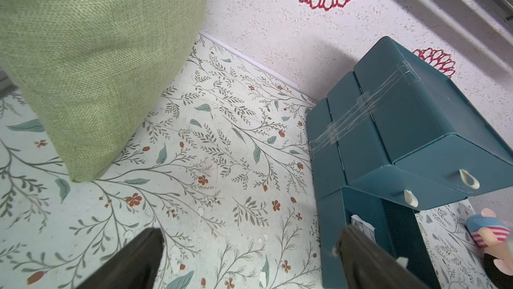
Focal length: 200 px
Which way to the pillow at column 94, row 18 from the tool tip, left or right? left
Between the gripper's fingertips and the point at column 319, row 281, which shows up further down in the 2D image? the point at column 319, row 281
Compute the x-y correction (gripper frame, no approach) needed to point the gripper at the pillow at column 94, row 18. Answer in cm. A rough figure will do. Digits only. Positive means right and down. [-12, -9]
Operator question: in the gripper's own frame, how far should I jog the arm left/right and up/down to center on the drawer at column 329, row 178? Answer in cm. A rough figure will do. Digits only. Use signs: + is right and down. [+13, +15]
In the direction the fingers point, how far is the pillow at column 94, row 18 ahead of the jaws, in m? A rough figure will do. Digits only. 0.10
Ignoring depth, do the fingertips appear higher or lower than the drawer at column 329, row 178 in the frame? lower
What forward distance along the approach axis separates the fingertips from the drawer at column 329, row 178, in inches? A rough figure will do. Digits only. 9
